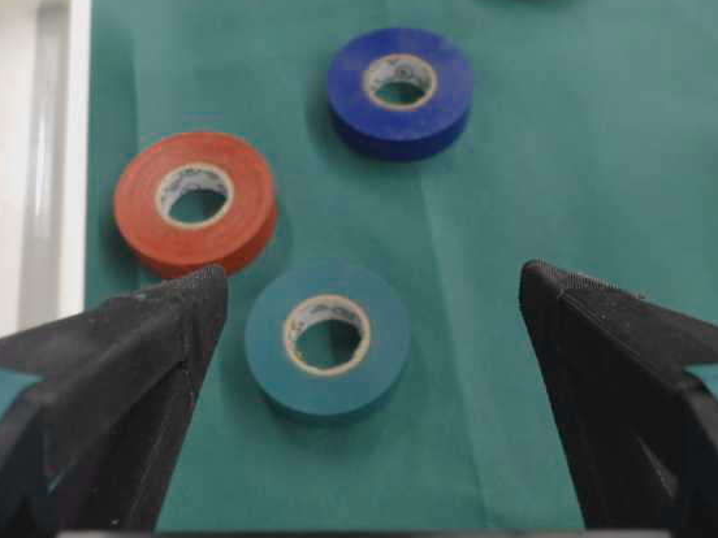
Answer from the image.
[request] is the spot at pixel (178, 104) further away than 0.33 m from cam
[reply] yes
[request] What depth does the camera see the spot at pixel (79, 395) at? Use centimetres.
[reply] 10.5 cm
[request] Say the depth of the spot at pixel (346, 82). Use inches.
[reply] 16.6 in
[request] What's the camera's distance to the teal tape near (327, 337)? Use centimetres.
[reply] 37.0 cm
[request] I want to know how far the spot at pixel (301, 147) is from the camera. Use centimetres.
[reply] 42.4 cm
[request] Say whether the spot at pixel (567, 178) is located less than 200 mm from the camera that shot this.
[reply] no
